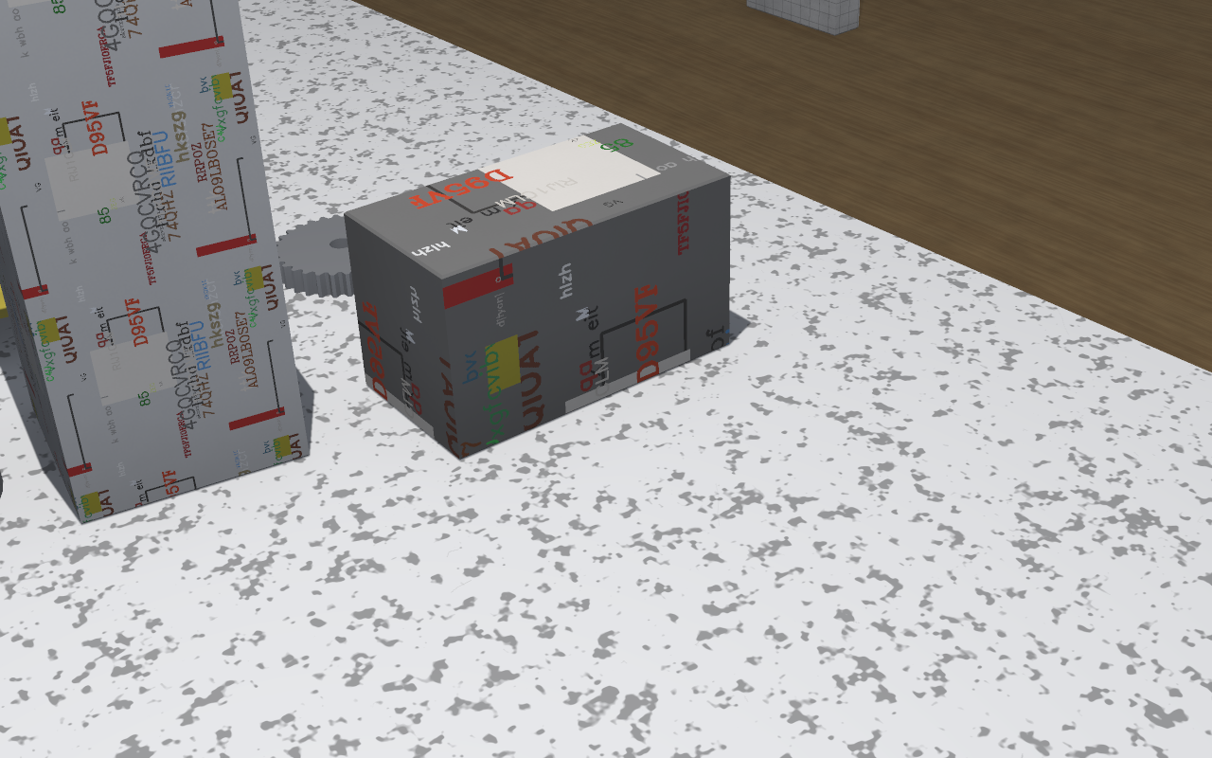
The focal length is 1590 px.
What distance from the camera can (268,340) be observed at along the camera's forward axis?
498mm

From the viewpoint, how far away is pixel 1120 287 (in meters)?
2.200

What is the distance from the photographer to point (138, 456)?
1.622 feet

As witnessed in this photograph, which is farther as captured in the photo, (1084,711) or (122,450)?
(122,450)

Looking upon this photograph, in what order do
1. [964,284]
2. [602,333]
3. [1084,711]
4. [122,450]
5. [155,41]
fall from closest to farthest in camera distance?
[1084,711] → [155,41] → [122,450] → [602,333] → [964,284]

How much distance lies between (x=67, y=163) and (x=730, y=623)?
22.6 cm

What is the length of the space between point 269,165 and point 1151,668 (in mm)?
465

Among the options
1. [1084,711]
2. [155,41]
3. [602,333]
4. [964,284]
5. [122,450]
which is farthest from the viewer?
[964,284]

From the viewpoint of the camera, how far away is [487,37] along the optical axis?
3168 mm

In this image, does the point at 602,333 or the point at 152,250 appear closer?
the point at 152,250

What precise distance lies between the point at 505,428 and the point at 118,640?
0.142 meters

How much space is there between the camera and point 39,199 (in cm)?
44.3

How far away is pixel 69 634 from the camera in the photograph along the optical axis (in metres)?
0.451

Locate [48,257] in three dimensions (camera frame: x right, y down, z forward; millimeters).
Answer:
(-159, -35, 452)

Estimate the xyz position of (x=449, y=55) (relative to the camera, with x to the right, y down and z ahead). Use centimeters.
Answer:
(-8.4, -17.3, 84.9)

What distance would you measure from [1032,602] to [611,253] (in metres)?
0.175

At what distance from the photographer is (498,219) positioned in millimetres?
517

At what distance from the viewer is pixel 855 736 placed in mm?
407

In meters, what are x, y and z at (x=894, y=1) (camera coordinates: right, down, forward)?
(0.595, -0.779, 3.274)

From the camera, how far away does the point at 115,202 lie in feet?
1.489

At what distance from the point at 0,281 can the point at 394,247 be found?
0.135 metres

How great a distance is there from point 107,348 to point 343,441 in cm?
9.0

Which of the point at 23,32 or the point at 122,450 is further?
the point at 122,450
